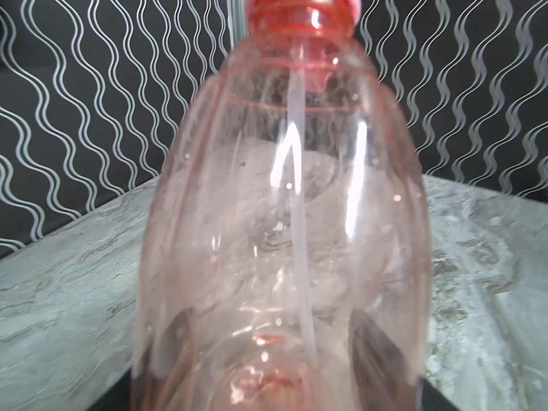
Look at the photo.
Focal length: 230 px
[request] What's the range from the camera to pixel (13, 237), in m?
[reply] Estimated at 0.343 meters.
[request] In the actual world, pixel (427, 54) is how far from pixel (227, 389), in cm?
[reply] Approximately 56.0 centimeters.
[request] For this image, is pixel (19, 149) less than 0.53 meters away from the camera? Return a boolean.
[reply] true
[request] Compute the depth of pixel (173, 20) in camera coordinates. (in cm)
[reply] Roughly 42.8 centimeters.
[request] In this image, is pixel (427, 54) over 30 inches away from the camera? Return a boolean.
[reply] false
